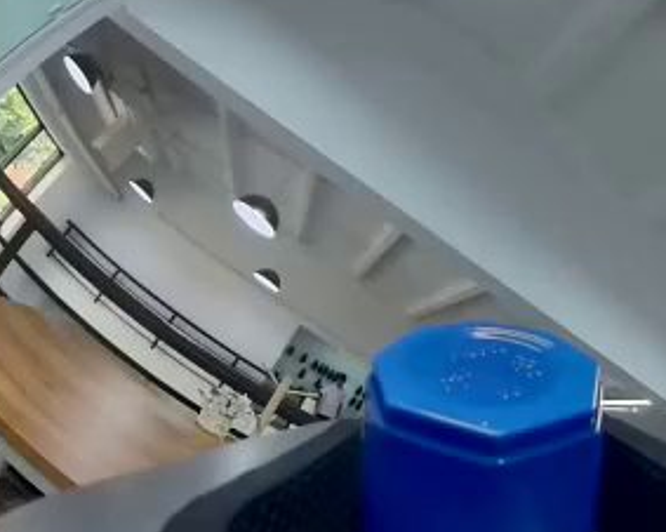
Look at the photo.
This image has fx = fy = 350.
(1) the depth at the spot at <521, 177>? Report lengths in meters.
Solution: About 2.22 meters.
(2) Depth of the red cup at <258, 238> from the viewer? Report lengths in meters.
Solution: Not found.
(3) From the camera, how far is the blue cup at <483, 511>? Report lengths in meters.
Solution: About 0.06 meters.
